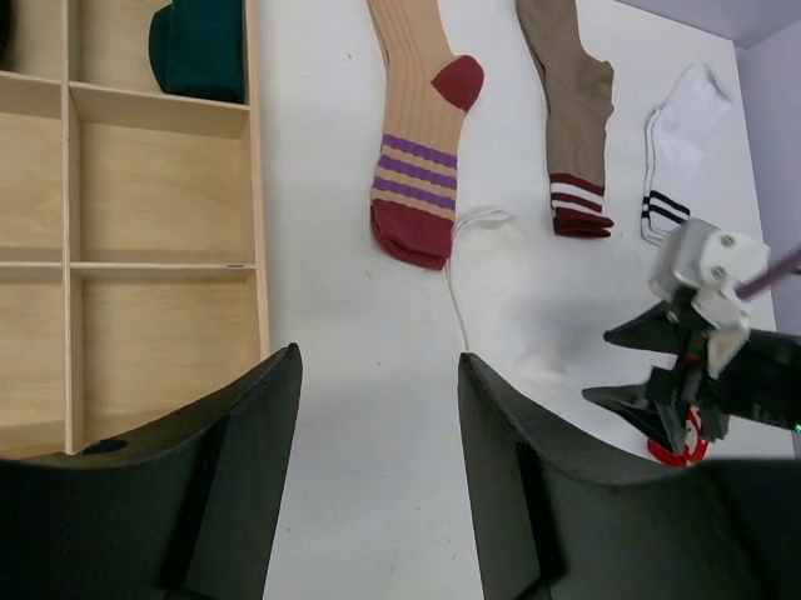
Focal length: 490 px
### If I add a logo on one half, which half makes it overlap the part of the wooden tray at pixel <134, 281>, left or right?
left

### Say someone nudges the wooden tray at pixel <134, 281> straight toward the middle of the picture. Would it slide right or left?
right

